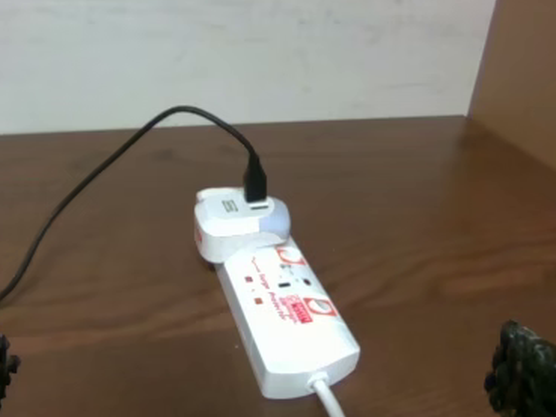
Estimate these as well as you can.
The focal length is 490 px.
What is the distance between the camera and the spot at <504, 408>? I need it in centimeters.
9.3 cm or so.
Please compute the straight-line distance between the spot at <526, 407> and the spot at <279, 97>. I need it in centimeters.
Estimated: 57.9 cm.
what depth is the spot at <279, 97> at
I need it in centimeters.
Somewhere near 63.4 cm.
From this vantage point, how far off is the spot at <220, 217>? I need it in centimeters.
Looks like 34.4 cm.
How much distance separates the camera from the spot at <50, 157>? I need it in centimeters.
The depth is 50.7 cm.
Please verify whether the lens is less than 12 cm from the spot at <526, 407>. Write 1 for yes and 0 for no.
1
